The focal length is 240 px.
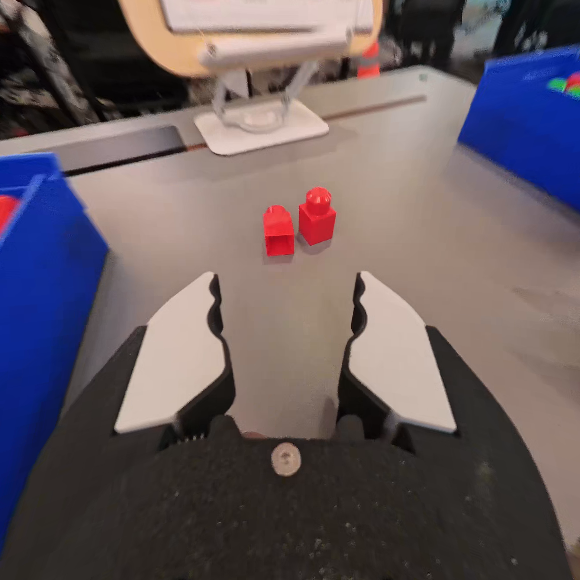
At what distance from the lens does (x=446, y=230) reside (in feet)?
1.007

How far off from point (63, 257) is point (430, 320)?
336 millimetres

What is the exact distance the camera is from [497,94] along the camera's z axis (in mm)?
353

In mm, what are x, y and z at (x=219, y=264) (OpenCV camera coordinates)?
(-80, -29, 276)

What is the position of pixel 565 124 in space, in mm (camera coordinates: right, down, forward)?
(343, -206, 302)

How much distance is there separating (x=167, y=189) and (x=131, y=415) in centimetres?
37.1

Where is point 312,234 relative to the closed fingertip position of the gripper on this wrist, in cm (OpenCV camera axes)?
(2.7, -5.4, 13.4)

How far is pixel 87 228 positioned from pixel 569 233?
0.557m

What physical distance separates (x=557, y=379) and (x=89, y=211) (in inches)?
21.28

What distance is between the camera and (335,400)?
7.70 inches

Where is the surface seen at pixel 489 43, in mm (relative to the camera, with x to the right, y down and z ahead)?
(2693, -3330, 3289)

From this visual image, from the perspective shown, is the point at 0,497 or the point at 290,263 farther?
the point at 290,263

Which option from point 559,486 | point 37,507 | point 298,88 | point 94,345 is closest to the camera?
point 37,507

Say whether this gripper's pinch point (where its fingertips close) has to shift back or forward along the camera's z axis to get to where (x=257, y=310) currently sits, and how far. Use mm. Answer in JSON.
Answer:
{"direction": "forward", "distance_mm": 99}

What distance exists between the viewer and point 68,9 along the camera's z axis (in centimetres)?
101.0

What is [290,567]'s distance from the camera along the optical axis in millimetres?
37

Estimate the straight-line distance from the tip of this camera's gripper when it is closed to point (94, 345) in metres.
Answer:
0.202

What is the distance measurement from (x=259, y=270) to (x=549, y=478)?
280mm

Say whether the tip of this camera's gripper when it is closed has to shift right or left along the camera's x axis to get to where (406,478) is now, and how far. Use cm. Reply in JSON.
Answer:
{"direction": "right", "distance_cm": 2.3}

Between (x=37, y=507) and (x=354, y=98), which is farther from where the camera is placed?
(x=354, y=98)

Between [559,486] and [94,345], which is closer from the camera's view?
[559,486]

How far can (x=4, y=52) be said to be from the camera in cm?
142.1

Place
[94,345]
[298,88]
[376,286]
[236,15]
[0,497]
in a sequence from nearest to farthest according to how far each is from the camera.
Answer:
[376,286]
[0,497]
[94,345]
[236,15]
[298,88]

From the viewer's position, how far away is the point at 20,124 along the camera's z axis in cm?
147.9

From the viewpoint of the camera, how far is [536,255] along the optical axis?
283mm

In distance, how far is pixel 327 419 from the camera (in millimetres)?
188

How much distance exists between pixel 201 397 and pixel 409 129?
574mm
